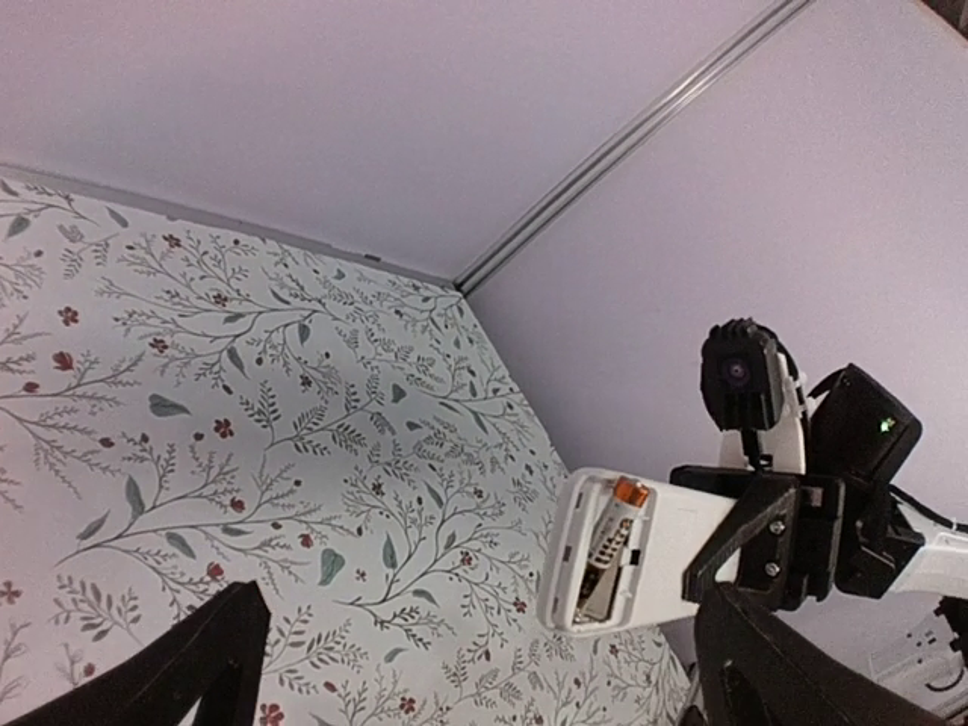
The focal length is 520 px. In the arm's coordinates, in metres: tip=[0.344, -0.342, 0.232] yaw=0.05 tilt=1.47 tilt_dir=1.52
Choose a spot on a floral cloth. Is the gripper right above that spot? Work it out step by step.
Floral cloth: pixel (233, 407)
Going straight down, the gripper lands: below the image
Error right in the image ≈ -0.037 m
Error up in the image ≈ 0.231 m
Image right, in the arm's axes = (cos(yaw), sin(yaw)) = (cos(0.05), sin(0.05)) = (0.999, 0.050)
Image up, in the arm's axes = (-sin(yaw), cos(yaw)) = (-0.050, 0.999)
Move = error right * image right + error up * image up = -0.037 * (0.999, 0.050) + 0.231 * (-0.050, 0.999) = (-0.049, 0.229) m
New position = tip + move = (0.344, -0.342) + (-0.049, 0.229) = (0.295, -0.113) m
Length of the move = sqrt((-0.049)^2 + 0.229^2) = 0.234 m
Lined up (within 0.02 m)? 0.234 >= 0.02, so no
